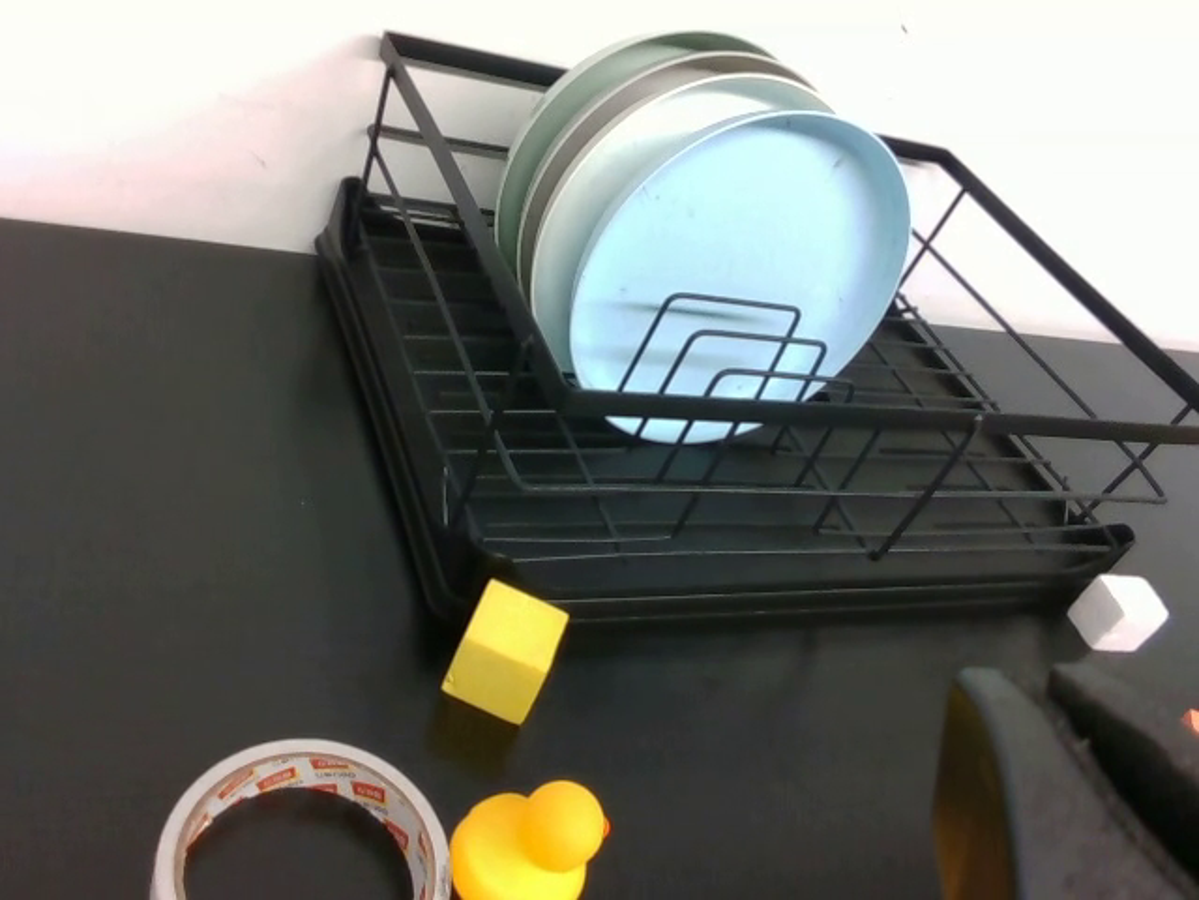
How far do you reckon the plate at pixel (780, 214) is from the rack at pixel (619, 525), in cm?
Roughly 18.2 centimeters

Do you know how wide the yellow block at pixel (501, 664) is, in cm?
Roughly 3.6 centimeters

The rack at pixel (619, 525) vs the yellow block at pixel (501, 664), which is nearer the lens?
The yellow block

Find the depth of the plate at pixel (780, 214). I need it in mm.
Roughly 585 millimeters

